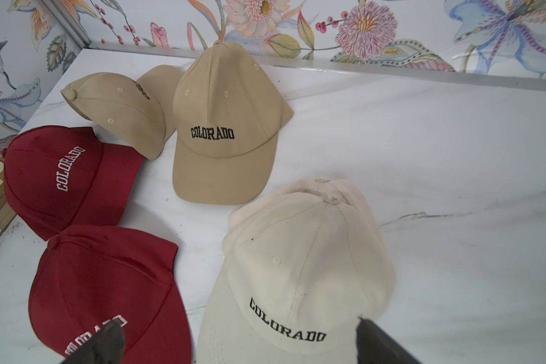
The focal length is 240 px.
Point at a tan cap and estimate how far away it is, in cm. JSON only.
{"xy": [231, 108], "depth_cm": 34.3}
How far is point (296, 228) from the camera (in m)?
0.218
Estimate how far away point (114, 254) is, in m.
0.312
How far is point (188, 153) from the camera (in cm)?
40.0
